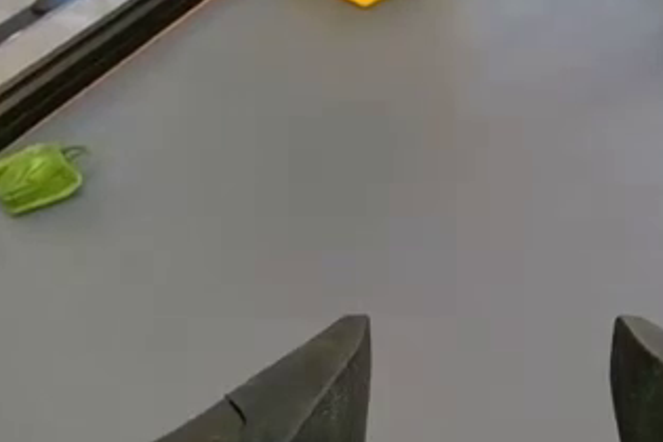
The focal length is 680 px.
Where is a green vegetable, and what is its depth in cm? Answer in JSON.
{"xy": [41, 175], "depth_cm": 33.9}
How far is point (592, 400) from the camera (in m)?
0.30
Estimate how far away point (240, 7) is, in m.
0.48
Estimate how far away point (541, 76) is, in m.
0.46
